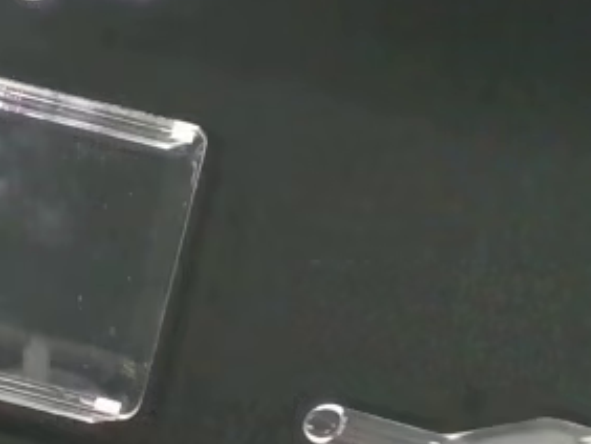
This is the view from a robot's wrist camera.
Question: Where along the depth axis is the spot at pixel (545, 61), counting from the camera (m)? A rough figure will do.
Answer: In this image, the depth of the spot at pixel (545, 61) is roughly 0.43 meters.

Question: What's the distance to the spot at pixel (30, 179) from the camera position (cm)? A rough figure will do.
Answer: Relative to the camera, the spot at pixel (30, 179) sits at a depth of 37 centimeters.

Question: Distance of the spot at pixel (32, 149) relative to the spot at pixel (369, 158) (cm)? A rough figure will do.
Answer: As the crow flies, the spot at pixel (369, 158) to the spot at pixel (32, 149) is 10 centimeters.

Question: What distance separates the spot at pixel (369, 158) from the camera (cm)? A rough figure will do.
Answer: The spot at pixel (369, 158) appears at a camera distance of 40 centimeters.

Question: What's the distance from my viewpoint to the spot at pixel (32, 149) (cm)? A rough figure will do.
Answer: The range from the camera to the spot at pixel (32, 149) is 38 centimeters.

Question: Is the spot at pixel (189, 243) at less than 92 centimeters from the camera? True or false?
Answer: True.

